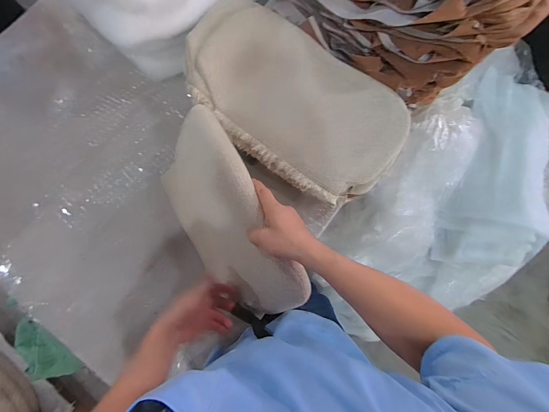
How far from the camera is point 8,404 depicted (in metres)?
1.068

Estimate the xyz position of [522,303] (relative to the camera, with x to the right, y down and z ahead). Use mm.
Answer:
(1141, 451, 1314)

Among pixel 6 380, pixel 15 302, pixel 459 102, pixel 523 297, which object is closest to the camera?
pixel 15 302

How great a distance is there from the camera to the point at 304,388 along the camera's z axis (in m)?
0.273

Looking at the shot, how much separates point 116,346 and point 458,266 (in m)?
1.001

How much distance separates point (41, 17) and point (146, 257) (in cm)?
75.2

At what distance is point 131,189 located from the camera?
2.319 ft

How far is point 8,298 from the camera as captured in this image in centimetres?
64.4

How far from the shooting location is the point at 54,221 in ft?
2.251

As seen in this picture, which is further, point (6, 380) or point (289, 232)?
point (6, 380)

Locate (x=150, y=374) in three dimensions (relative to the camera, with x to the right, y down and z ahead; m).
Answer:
(-0.186, 0.254, 0.428)

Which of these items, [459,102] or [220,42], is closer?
[220,42]

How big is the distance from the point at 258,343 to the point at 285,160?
35.6 cm

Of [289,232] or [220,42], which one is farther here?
[220,42]

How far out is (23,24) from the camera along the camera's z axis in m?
0.796

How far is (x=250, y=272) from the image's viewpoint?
1.833ft

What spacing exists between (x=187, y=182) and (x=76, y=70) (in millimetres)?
478

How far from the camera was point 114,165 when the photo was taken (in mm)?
725

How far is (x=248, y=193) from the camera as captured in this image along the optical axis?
19.31 inches

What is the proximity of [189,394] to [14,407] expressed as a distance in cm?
133.5

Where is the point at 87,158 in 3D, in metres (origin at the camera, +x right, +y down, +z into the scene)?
(-0.473, -0.121, 0.720)

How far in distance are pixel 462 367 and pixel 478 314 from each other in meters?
1.313

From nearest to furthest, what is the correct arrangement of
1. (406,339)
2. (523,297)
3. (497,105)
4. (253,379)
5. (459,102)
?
1. (253,379)
2. (406,339)
3. (459,102)
4. (497,105)
5. (523,297)
